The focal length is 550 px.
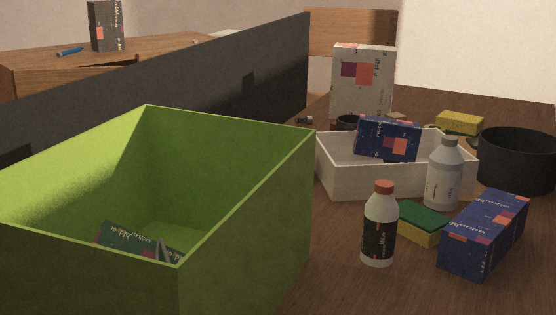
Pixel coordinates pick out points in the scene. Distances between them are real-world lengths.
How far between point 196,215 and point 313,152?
260 mm

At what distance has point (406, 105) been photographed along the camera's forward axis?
1.72 meters

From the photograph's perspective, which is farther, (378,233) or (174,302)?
(378,233)

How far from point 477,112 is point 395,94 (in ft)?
0.93

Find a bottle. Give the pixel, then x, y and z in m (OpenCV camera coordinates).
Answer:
(444,176), at (0.312, 0.035, 1.032)

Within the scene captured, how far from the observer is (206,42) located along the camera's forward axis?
141.9cm

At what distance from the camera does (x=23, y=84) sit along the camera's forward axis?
1661 millimetres

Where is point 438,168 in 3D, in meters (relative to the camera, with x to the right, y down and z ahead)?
(0.302, 0.022, 1.033)

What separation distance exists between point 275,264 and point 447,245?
0.968 ft

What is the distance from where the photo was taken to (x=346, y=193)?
1.08 m

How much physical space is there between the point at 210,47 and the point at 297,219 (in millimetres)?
742

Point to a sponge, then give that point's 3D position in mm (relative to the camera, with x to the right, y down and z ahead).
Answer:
(420, 224), at (244, 114, 939)

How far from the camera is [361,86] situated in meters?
1.52

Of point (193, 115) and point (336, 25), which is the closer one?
point (193, 115)

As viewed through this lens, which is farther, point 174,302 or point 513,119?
point 513,119

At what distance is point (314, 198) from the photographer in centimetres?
110.2

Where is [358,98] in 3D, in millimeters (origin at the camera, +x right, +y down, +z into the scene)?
(226, -165, 1532)

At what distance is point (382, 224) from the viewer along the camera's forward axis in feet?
2.79

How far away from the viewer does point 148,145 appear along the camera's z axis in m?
0.94

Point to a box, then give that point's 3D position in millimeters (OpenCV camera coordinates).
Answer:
(387, 138), at (229, -39, 1154)

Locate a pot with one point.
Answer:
[515,164]
